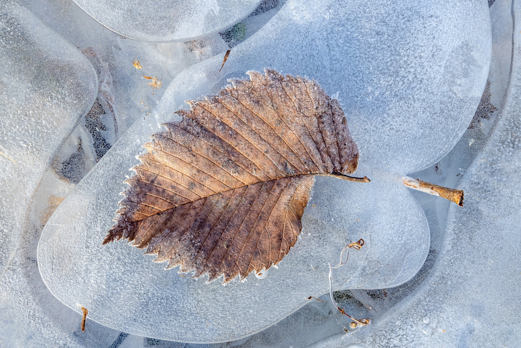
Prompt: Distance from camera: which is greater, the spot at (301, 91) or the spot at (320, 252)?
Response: spot at (320, 252)

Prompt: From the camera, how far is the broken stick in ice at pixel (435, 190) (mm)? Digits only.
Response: 114

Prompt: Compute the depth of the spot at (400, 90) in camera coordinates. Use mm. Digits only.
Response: 119

